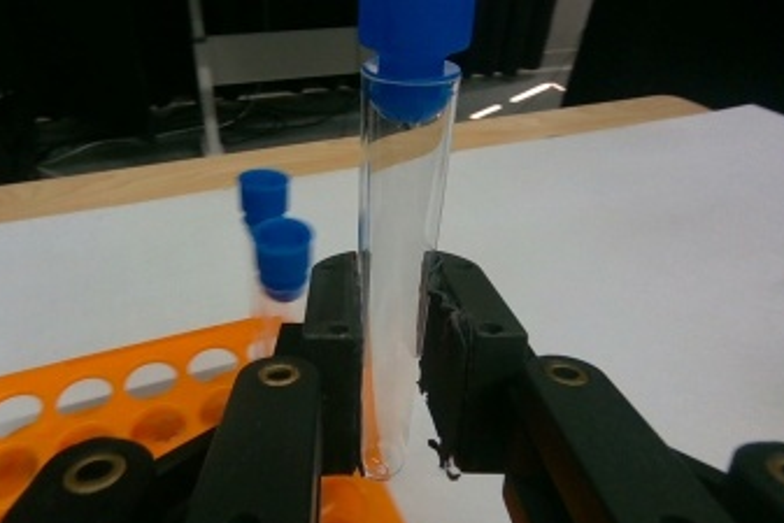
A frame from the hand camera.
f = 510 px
### Assuming identical actual sizes, which would cover fewer pixels: the blue-capped test tube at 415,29 or the blue cap at 284,235?
A. the blue-capped test tube B. the blue cap
B. the blue cap

### To set a cup down as far from the orange plastic rack at 54,412 as possible, which side of the image should it go on, right or left?
A. right B. left
A. right

### Suppose a person claims the blue-capped test tube is farther from the lens than the blue cap at 284,235. Is that person right or wrong?
A. right B. wrong
B. wrong

### If x were measured rightward from the left edge, which of the orange plastic rack at 54,412 and the image centre would have the higher x, the centre or the object?
A. the object B. the centre
B. the centre

### Which way would a fan aimed from the blue-capped test tube at the blue cap at 284,235 push the air, right or left as seen by the camera?
A. right B. left
B. left

### Which is horizontally closer to the image's left edge, the blue cap at 284,235 or the blue-capped test tube?
A. the blue cap B. the blue-capped test tube
A. the blue cap

